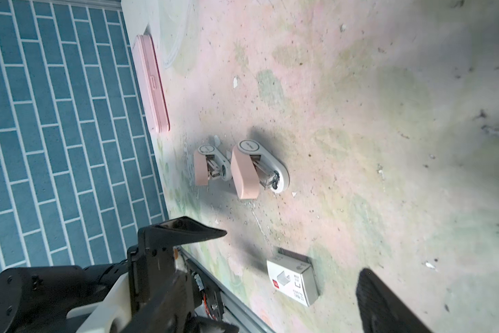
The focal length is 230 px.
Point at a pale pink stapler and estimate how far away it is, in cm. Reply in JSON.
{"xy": [257, 168], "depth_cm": 23.1}
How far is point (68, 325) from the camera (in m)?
0.159
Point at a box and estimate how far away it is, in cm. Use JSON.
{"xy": [289, 272], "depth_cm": 22.6}
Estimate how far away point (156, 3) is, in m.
0.443
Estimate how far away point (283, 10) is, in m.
0.191
